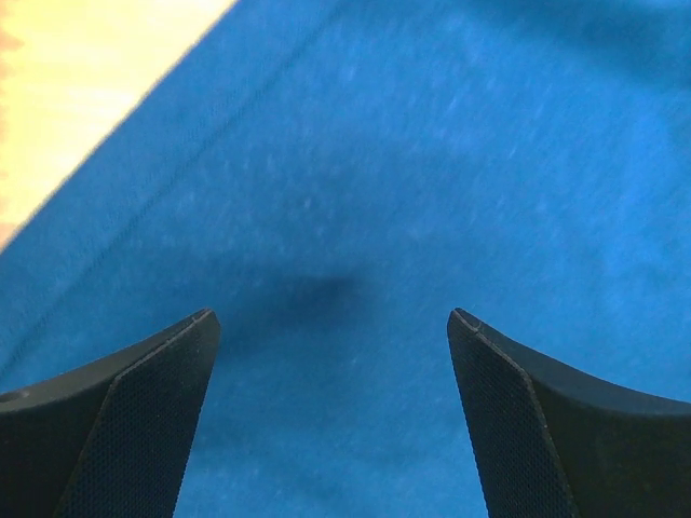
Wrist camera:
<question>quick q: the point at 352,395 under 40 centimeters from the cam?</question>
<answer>yep</answer>
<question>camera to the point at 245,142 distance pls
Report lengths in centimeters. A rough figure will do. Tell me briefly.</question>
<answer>Looking through the camera, the point at 245,142 is about 16 centimeters away.</answer>
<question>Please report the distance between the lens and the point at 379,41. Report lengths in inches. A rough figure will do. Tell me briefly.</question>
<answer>The point at 379,41 has a depth from the camera of 7 inches.</answer>
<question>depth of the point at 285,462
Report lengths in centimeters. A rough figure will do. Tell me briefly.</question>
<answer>The depth of the point at 285,462 is 18 centimeters.</answer>
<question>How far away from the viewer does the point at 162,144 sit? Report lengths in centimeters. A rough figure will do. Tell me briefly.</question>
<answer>From where the picture was taken, the point at 162,144 is about 16 centimeters away.</answer>
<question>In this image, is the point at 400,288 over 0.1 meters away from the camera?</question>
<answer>yep</answer>
